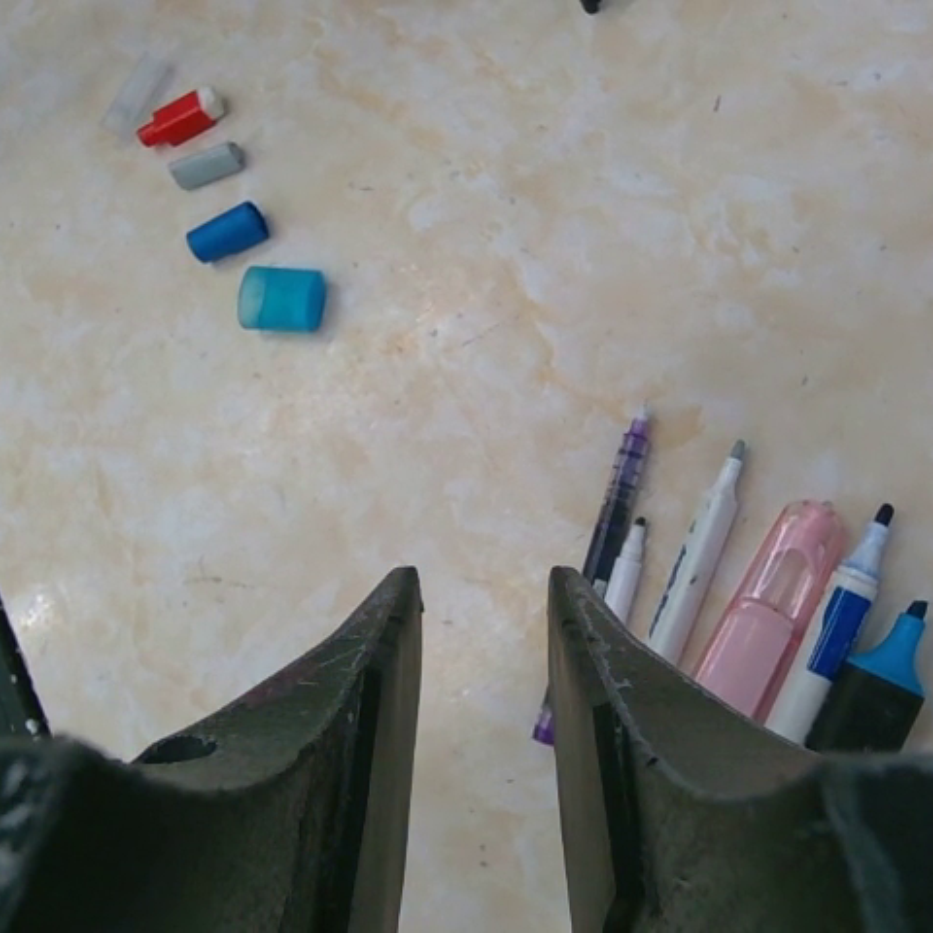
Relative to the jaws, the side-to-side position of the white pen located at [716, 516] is 7cm right.
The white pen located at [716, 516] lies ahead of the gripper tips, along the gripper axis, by 9cm.
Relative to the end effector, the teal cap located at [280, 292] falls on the left.
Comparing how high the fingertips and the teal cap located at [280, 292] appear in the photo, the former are lower.
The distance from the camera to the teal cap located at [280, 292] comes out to 34cm.
